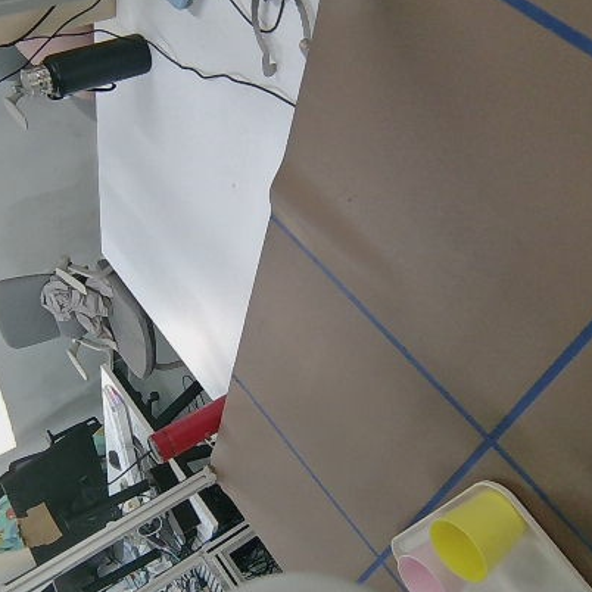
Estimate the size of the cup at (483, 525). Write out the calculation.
True size ~ 9.8 cm
Edge pixels: (445, 564), (508, 500)
Apparent size = sqrt((508 - 445)**2 + (564 - 500)**2) = 90 px
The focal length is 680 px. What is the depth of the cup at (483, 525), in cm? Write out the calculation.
Distance from the camera = focal length * true size / apparent size = 680 * 9.8 / 90 = 74.0 cm
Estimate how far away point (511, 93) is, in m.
0.556
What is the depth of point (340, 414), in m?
0.982
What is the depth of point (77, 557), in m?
1.372
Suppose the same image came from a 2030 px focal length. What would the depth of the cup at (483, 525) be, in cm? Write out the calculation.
Distance from the camera = focal length * true size / apparent size = 2030 * 9.8 / 90 = 221.0 cm
